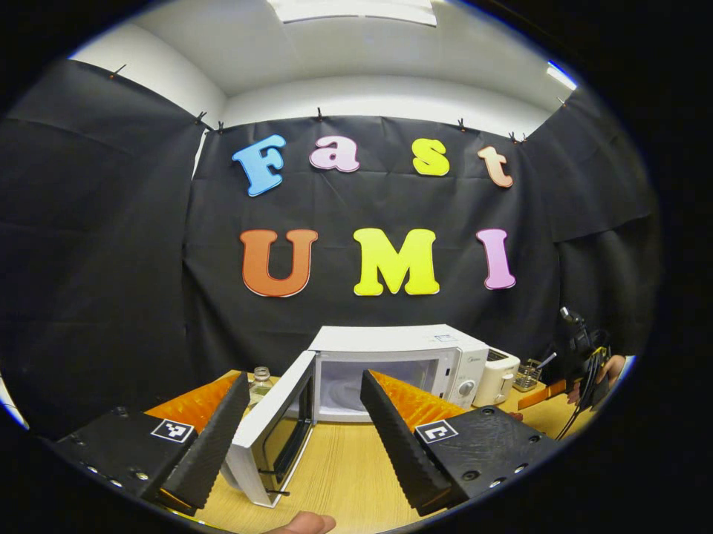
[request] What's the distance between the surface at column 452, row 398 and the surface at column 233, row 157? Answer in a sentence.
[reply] The distance separating the surface at column 452, row 398 and the surface at column 233, row 157 is roughly 51.3 inches.
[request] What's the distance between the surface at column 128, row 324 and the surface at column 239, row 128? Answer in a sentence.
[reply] The distance separating the surface at column 128, row 324 and the surface at column 239, row 128 is roughly 45.9 inches.
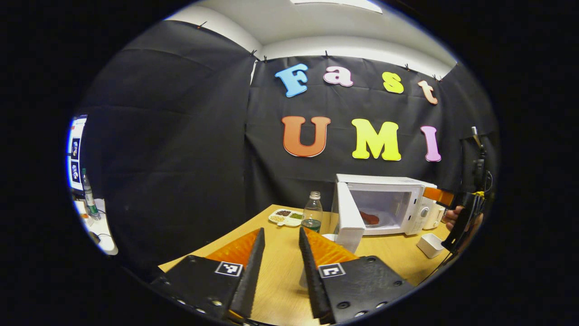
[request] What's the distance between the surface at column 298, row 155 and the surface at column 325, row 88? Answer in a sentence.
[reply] The distance separating the surface at column 298, row 155 and the surface at column 325, row 88 is roughly 23.3 inches.
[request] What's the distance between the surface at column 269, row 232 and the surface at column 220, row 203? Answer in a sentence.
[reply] The distance separating the surface at column 269, row 232 and the surface at column 220, row 203 is roughly 16.9 inches.
